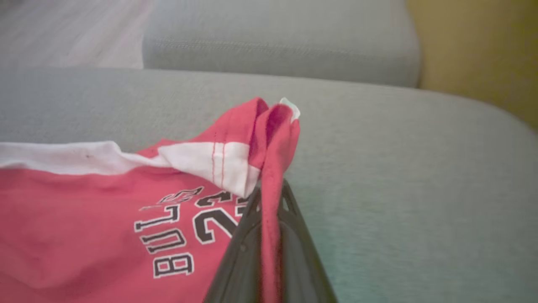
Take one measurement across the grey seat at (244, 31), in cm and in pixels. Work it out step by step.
True size ≈ 51.4 cm
Edge pixels: (148, 25), (418, 44)
Apparent size = √((418 - 148)² + (44 - 25)²) = 271 px
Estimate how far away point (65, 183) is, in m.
0.157
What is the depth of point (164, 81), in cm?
26.7
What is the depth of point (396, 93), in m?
0.262
